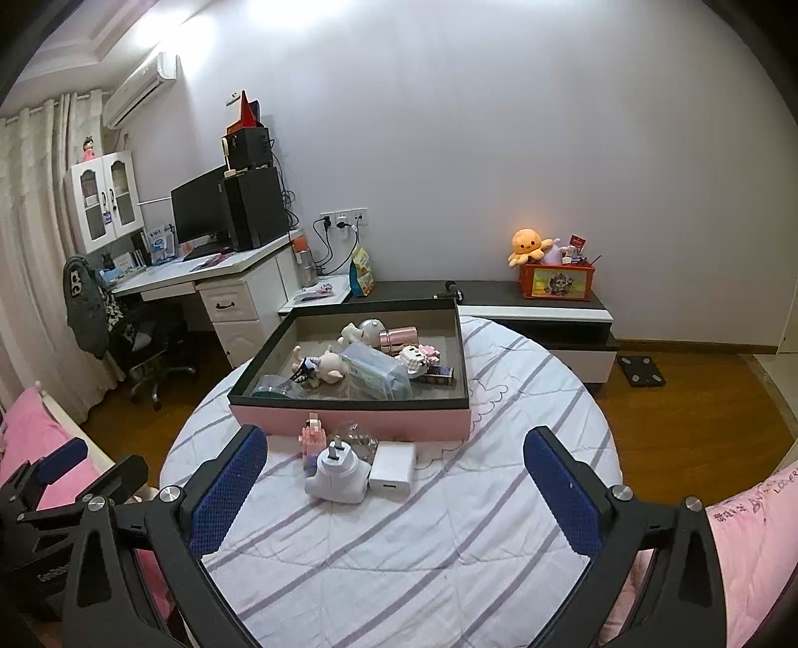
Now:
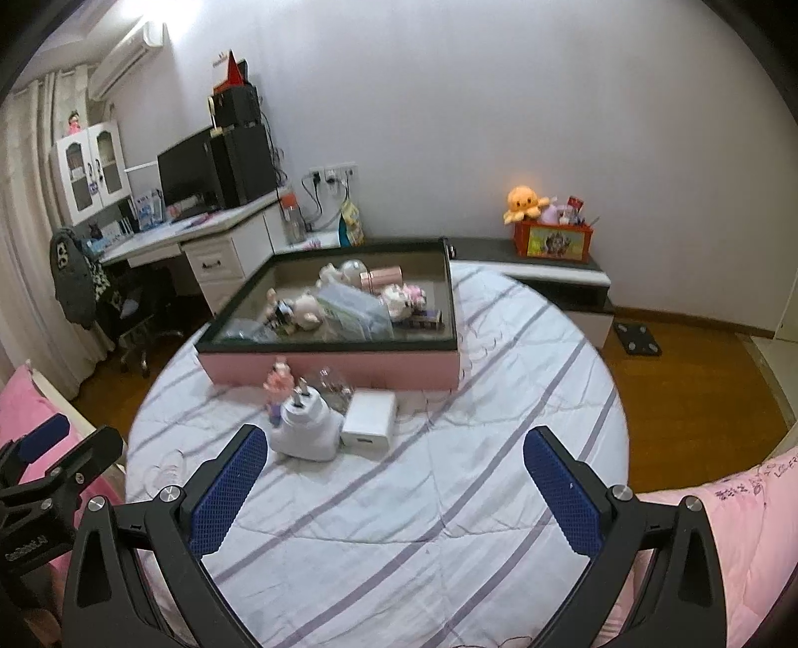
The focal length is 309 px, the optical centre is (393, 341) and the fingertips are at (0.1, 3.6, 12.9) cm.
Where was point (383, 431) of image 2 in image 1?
[405, 477]
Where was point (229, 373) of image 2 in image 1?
[260, 423]
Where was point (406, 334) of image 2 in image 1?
[422, 389]
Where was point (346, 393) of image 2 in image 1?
[372, 444]
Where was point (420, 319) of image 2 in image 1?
[434, 376]
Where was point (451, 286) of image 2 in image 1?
[461, 343]
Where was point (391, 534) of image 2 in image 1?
[414, 563]
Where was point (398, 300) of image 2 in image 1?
[415, 360]
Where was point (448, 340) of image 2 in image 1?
[460, 398]
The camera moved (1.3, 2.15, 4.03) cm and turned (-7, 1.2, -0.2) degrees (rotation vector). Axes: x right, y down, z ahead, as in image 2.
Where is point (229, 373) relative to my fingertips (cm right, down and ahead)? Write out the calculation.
Same point in image 1: (260, 423)
Lens distortion: too large to triangulate
Estimated depth ≈ 30.4 cm
Right of the camera ≈ -18.1 cm
Down from the camera ≈ 3.4 cm
From the fingertips = (right, down, depth) − fingertips = (-18.1, 3.4, 30.4) − (0.1, 3.6, 12.9) = (-18.2, -0.2, 17.5) cm
Between the fingers? no
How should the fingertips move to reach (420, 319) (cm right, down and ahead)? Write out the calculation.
Same point in image 1: (434, 376)
Lens distortion: small
With the camera's turn undone = (434, 376) rotated by (7, -1.2, 0.2) degrees = (427, 338)
Shift in y = 338 − 319 = 19 px
Pixels from centre = 338 − 341 = -3 px
Depth = (focal length × move down − pixels from centre × move ahead) / shift = (309 × 2.15 − (-3) × 4.03) / 19 = (664.35 − (-12.09)) / 19 = 676.44 / 19 = 35.6 cm
Right of the camera = (x − centre x) × depth / focal length = (420 − 393) × 35.6 / 309 = 3.1 cm
Down from the camera = (y − centre y) × depth / focal length = (319 − 341) × 35.6 / 309 = -2.5 cm
From the fingertips = (right, down, depth) − fingertips = (3.1, -2.5, 35.6) − (0.1, 3.6, 12.9) = (3.0, -6.1, 22.7) cm
Between the fingers? no
